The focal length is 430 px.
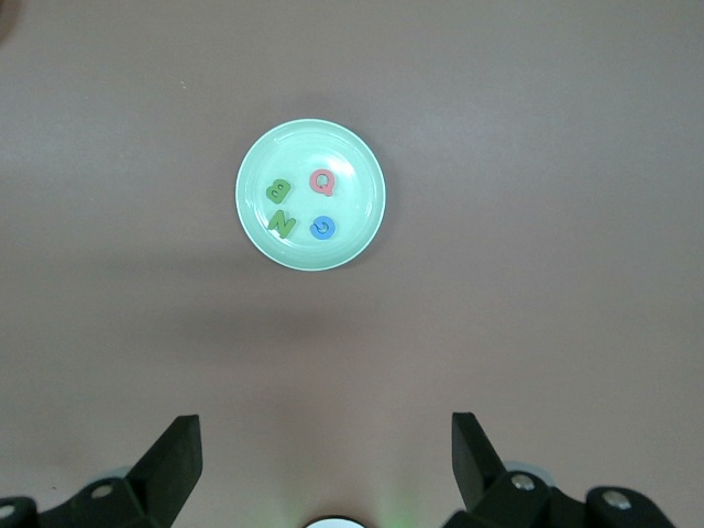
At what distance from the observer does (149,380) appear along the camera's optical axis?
64.3cm

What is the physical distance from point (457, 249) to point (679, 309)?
0.329 meters

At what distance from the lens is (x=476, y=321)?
61.1cm

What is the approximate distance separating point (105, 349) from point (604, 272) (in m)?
0.737

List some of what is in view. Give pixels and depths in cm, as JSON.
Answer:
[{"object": "pale green plate", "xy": [331, 144], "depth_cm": 56.8}]

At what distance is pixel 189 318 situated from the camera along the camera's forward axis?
2.046 ft

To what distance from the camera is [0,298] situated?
629 millimetres

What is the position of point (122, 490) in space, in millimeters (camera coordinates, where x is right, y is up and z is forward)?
(-57, -55, 104)

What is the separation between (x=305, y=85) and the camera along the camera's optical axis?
562mm

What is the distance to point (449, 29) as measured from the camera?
54.4 cm

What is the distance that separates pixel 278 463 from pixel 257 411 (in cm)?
9.2

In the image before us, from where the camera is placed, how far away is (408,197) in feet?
1.914

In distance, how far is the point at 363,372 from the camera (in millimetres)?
630

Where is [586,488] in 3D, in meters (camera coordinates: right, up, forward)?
(0.360, -0.346, 0.653)

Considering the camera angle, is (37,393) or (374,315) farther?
(37,393)

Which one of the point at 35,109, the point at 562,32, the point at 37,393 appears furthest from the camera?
the point at 37,393

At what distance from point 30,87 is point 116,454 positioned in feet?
1.816

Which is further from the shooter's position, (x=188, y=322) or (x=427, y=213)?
(x=188, y=322)
